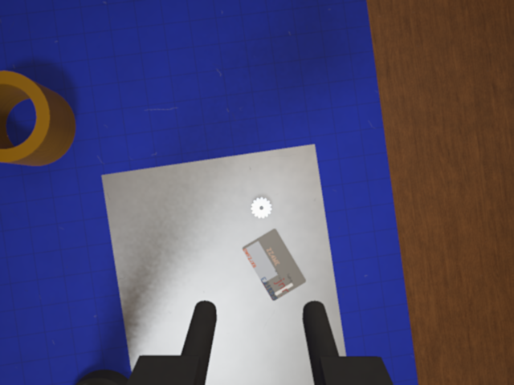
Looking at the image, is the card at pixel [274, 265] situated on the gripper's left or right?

right

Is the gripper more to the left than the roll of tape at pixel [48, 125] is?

no

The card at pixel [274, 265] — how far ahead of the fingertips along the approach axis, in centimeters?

22.2 cm

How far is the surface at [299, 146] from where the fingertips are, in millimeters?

288 mm

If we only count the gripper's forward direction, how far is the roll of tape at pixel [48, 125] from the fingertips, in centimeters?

23.2 cm

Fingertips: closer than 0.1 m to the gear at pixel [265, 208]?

no

